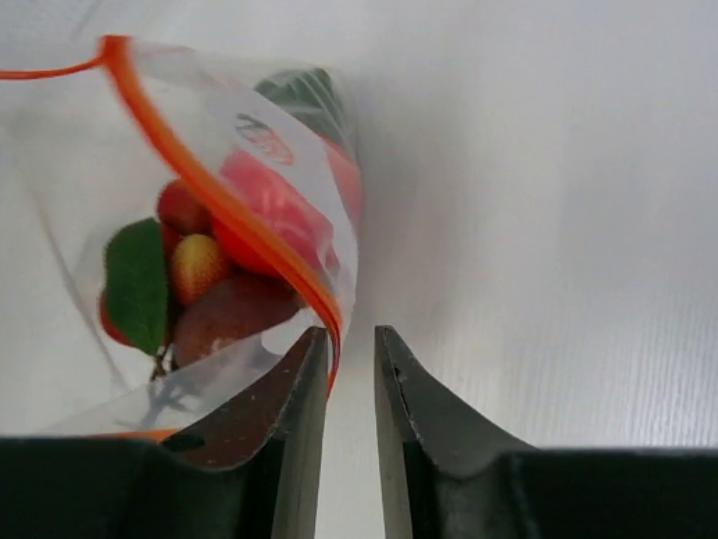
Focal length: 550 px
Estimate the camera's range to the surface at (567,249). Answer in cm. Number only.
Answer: 32.4
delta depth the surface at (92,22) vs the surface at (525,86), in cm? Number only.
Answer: 12.6
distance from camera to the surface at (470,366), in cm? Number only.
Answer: 33.3
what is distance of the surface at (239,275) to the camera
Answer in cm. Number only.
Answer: 24.6
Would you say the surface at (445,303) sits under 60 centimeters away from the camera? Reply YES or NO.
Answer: YES.
